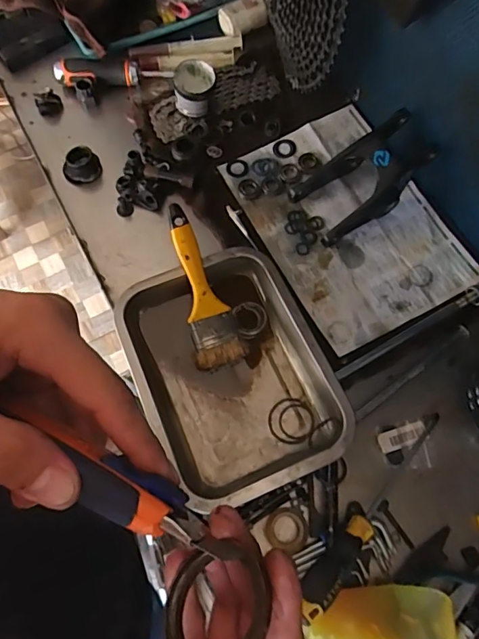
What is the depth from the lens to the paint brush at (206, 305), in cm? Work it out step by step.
Edge pixels: (178, 204), (210, 370)
Actual span across the line of sight ≈ 19.0 cm
Span in the image = sqrt((210 - 178)^2 + (370 - 204)^2) = 169 px
Focal length ≈ 480 px
Distance = focal length * actual span / span in the image = 480 * 19.0 / 169 = 54.0 cm
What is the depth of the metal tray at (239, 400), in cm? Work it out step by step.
Edge pixels: (177, 268), (285, 485)
Actual span across the line of sight ≈ 25.7 cm
Span in the image = sqrt((285 - 177)^2 + (485 - 268)^2) = 242 px
Distance = focal length * actual span / span in the image = 480 * 25.7 / 242 = 51.0 cm
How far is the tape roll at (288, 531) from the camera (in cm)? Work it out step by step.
Edge pixels: (288, 507), (289, 555)
Actual span across the line of sight ≈ 4.7 cm
Span in the image = sqrt((289 - 288)^2 + (555 - 507)^2) = 48 px
Distance = focal length * actual span / span in the image = 480 * 4.7 / 48 = 47.0 cm
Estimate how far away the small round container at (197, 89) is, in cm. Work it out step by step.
Edge pixels: (194, 59), (194, 118)
Actual span across the line of sight ≈ 8.0 cm
Span in the image = 118 - 59 = 59 px
Distance = focal length * actual span / span in the image = 480 * 8.0 / 59 = 65.1 cm
